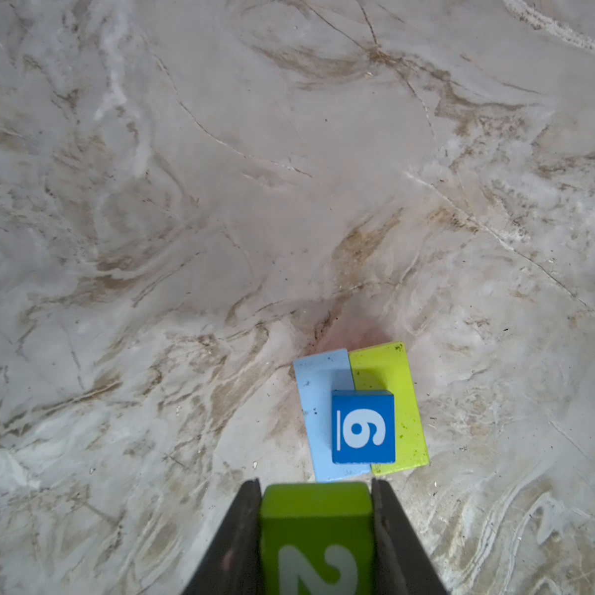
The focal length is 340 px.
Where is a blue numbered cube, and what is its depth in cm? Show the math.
Position in the image: (364, 422)
Opposite edges: (332, 426), (395, 426)
Apparent size = 395 - 332 = 63 px
Real size ≈ 3.0 cm
Distance from the camera = focal length * real size / apparent size = 340 * 3.0 / 63 = 16.2 cm
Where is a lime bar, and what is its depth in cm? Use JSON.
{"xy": [381, 364], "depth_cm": 17.6}
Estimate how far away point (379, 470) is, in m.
0.174
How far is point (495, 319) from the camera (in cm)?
22.1
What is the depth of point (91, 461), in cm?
21.4
